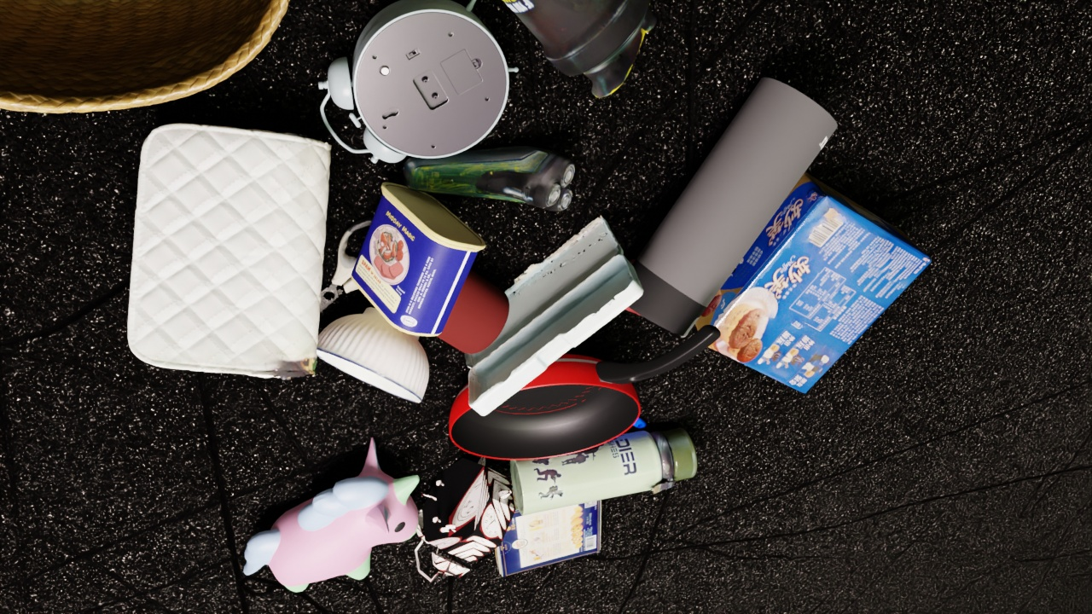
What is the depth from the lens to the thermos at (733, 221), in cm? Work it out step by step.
Opposite edges: (803, 94), (645, 319)
Real size across the view ≈ 25.9 cm
Size in pixels = √((803 - 645)² + (319 - 94)²) = 275 px
Focal length ≈ 780 px
Distance = focal length × real size / size in pixels = 780 × 25.9 / 275 = 73.5 cm
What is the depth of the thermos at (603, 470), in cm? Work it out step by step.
Opposite edges: (512, 485), (695, 453)
Real size across the view ≈ 23.3 cm
Size in pixels = √((695 - 512)² + (485 - 453)²) = 186 px
Distance = focal length × real size / size in pixels = 780 × 23.3 / 186 = 97.7 cm
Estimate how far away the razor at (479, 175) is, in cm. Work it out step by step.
Opposite edges: (403, 164), (571, 190)
Real size across the view ≈ 15.1 cm
Size in pixels = √((571 - 403)² + (190 - 164)²) = 170 px
Distance = focal length × real size / size in pixels = 780 × 15.1 / 170 = 69.3 cm
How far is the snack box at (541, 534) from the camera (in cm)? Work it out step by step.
Opposite edges: (496, 550), (601, 524)
Real size across the view ≈ 14.6 cm
Size in pixels = √((601 - 496)² + (550 - 524)²) = 108 px
Distance = focal length × real size / size in pixels = 780 × 14.6 / 108 = 105.4 cm
